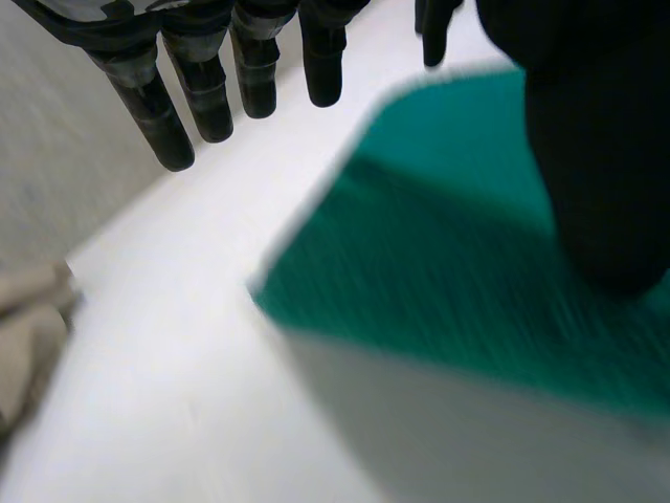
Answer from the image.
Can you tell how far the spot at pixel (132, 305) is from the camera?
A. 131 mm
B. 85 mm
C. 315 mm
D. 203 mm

C

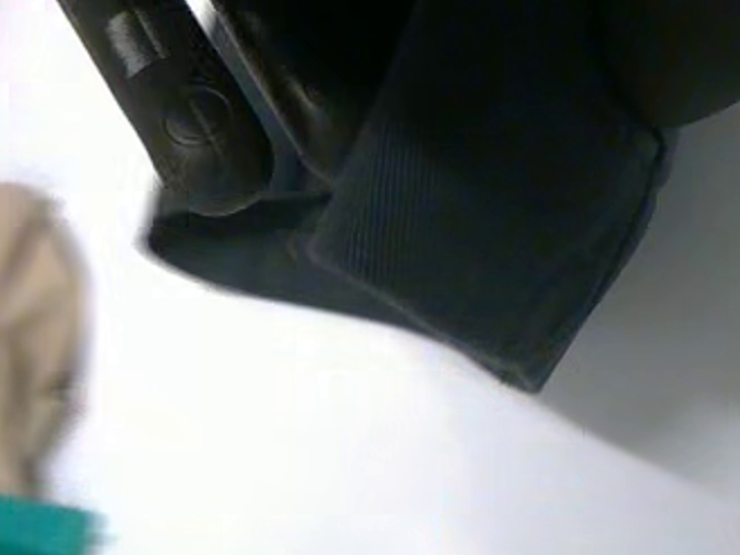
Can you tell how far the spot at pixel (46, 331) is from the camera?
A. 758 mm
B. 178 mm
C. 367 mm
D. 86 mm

C

